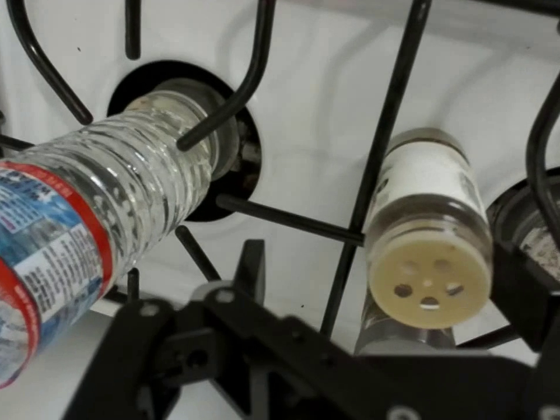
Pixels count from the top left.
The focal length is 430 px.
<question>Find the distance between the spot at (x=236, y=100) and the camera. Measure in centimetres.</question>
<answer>Looks like 18.5 cm.</answer>
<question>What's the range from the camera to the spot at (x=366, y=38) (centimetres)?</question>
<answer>Approximately 20.9 cm.</answer>
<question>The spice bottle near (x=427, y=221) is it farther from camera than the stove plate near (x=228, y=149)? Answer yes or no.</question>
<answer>No.</answer>
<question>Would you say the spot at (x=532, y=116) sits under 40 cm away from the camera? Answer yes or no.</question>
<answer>Yes.</answer>
